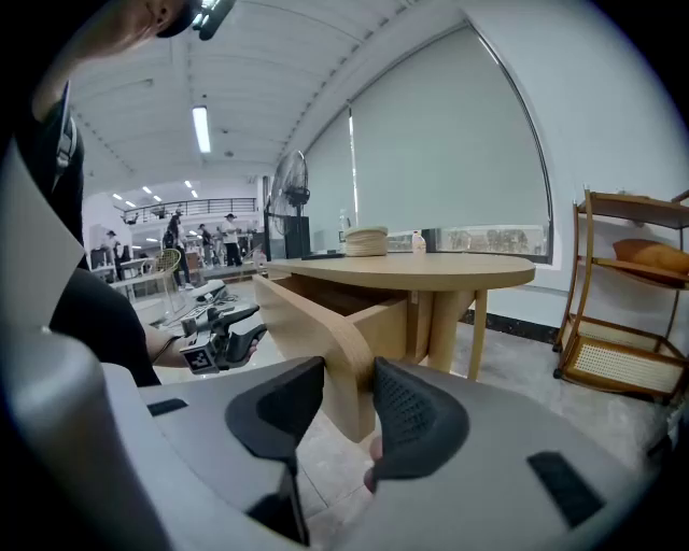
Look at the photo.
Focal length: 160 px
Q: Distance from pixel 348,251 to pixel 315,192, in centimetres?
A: Best guess: 283.7 cm.
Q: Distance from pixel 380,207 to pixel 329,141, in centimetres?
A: Best guess: 174.8 cm.
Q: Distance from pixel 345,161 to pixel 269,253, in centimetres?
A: Best guess: 171.2 cm.
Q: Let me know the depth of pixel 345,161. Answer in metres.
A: Depth: 2.086 m.
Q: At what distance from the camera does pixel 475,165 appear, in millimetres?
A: Maybe 892 mm.
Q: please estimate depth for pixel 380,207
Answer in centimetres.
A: I'd say 171.0 cm.
